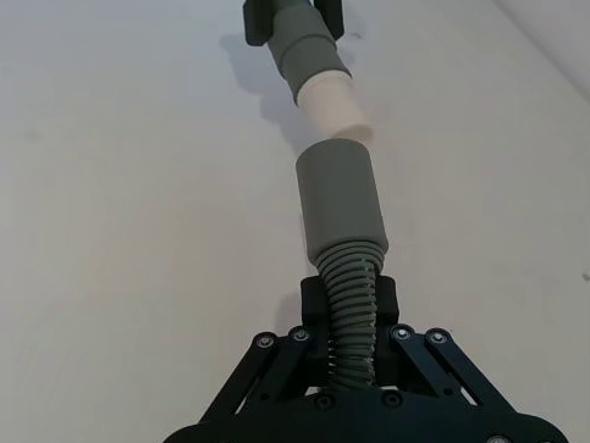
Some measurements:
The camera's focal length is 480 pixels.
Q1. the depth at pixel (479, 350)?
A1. 0.251 m

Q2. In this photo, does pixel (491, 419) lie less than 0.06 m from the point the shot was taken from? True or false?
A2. false

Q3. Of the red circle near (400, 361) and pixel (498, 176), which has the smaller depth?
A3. red circle not found

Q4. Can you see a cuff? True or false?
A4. true

